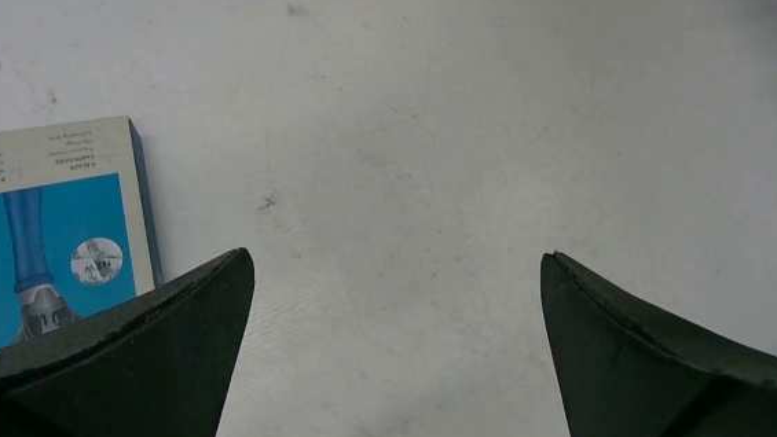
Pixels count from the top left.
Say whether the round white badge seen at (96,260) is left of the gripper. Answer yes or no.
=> Yes.
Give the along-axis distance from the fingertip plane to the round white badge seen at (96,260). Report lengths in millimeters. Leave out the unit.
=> 90
